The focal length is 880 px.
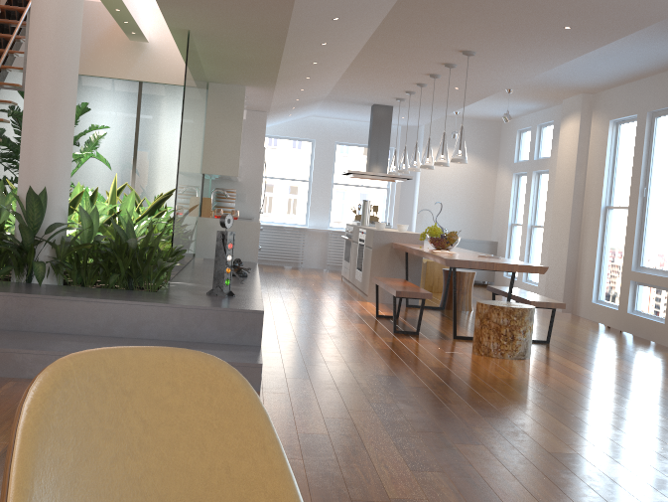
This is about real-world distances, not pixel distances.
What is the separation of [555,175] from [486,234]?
118 inches

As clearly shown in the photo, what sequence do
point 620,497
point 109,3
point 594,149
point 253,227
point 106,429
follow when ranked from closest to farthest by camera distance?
point 106,429 < point 620,497 < point 109,3 < point 253,227 < point 594,149

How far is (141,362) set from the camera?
5.43ft

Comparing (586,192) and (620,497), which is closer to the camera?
(620,497)

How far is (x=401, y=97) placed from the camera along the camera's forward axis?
1129 centimetres

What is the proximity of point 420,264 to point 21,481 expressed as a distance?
884cm

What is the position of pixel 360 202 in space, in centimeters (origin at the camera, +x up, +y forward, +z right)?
(83, 1502, 46)

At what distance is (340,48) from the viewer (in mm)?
7792

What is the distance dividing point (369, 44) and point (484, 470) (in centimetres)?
508

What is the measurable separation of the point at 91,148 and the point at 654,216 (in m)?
5.89

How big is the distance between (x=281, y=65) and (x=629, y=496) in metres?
5.49

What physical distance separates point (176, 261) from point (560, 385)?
105 inches

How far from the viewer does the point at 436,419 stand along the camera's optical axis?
4482 millimetres

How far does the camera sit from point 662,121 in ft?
29.1

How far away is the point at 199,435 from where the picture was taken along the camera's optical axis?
1.64 m

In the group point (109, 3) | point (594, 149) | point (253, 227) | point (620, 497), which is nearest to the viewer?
point (620, 497)

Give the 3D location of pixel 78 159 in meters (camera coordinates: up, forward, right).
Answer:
(0.95, 9.31, -2.64)

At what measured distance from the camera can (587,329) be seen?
914cm

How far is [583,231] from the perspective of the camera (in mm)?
10592

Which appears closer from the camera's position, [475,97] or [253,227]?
[253,227]

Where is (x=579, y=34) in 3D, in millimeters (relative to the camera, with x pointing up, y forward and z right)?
(1660, 6648, 1880)

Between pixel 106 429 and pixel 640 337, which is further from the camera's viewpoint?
pixel 640 337

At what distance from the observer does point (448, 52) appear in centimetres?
789
